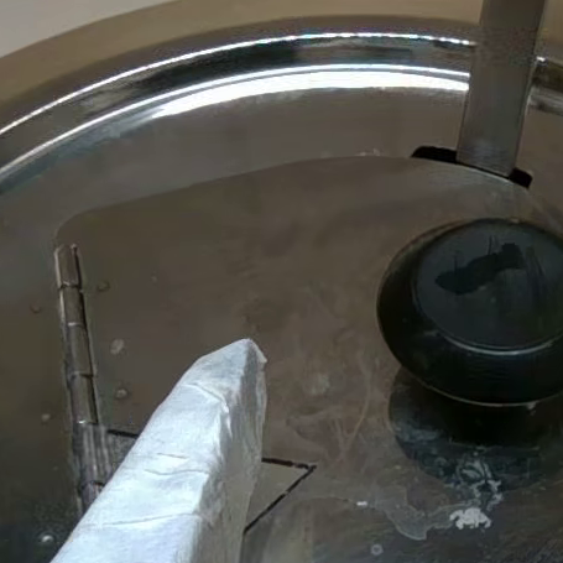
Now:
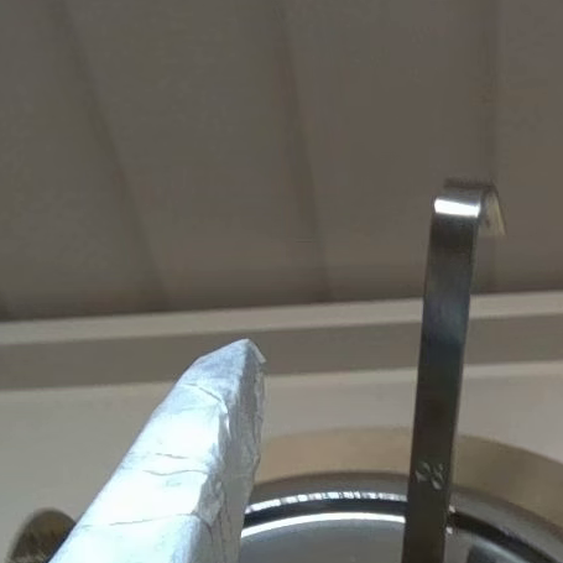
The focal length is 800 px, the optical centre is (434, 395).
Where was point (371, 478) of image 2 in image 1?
[428, 24]
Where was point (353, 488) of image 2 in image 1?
[401, 30]
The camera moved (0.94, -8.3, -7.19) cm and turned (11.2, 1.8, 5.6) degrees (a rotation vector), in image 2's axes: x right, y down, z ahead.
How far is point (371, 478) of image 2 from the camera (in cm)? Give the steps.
Same point in image 1: (428, 24)
Lens distortion: small
With the camera's turn undone = (428, 24) rotated by (-11.2, -1.8, -5.6) degrees = (378, 203)
Shift in y = 203 - 478 = -275 px
Pixels from centre = 203 - 395 = -192 px
Depth = (focal length · move down - pixels from centre · move ahead) / shift = (800 · (-8.3) - (-192) · (-7.19)) / (-275) = (-6640 - 1380.48) / (-275) = -8020.48 / (-275) = 29.2 cm
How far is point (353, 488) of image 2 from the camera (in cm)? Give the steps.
Same point in image 1: (401, 30)
Lens distortion: small
With the camera's turn undone = (401, 30) rotated by (-11.2, -1.8, -5.6) degrees = (353, 210)
Shift in y = 210 - 488 = -278 px
Pixels from centre = 210 - 395 = -185 px
Depth = (focal length · move down - pixels from centre · move ahead) / shift = (800 · (-8.3) - (-185) · (-7.19)) / (-278) = (-6640 - 1330.15) / (-278) = -7970.15 / (-278) = 28.7 cm
